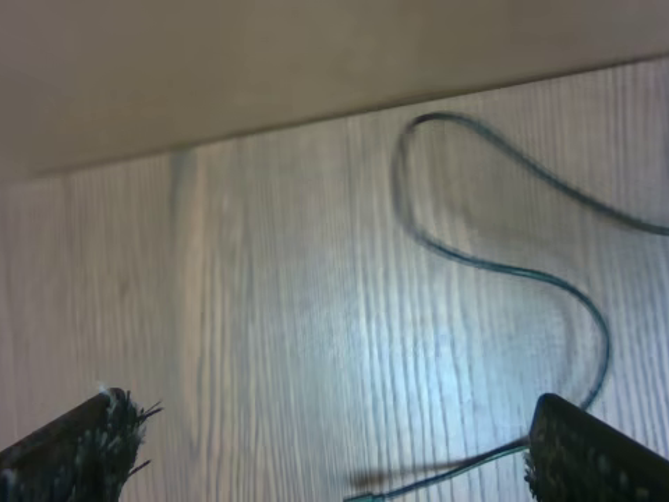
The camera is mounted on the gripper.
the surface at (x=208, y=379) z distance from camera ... 39.2 cm
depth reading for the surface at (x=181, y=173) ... 40.0 cm
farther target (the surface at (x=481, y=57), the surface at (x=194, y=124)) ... The surface at (x=194, y=124)
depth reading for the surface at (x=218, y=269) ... 38.8 cm
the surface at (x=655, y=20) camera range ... 23.8 cm
